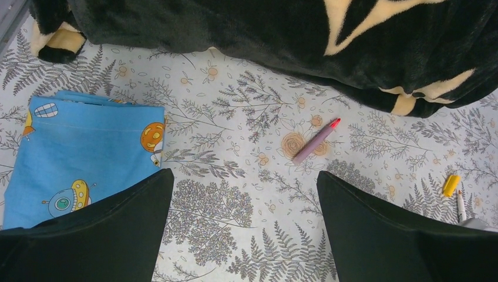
On which side, left or right, of the fingers is the lilac-pink pen? Answer in JSON.
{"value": "right"}
What's the approach distance from the fingertips to the lilac-pink pen? In cm, please. Answer in JSON.
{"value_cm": 17}
